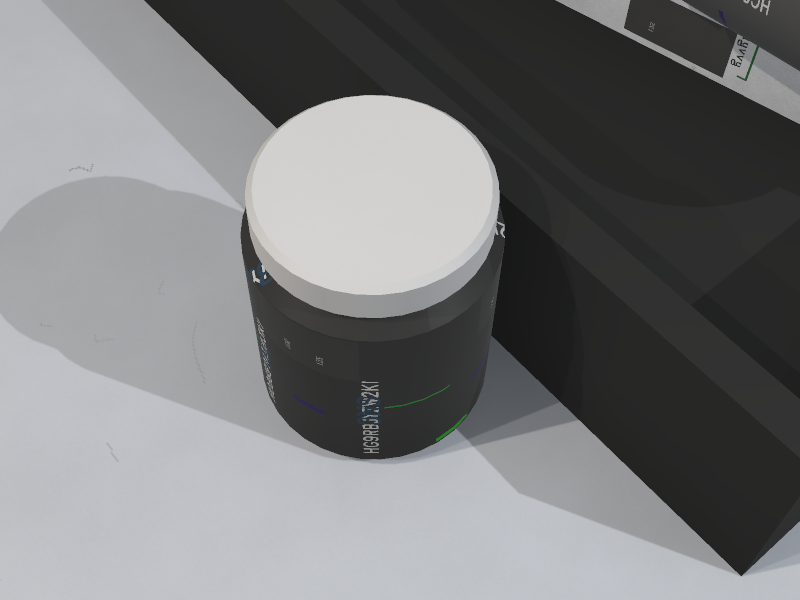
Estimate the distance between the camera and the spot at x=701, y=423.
328 millimetres.

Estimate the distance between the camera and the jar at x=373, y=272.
301 millimetres.

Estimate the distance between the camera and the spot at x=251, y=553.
362 millimetres.

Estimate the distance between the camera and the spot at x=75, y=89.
468 millimetres.

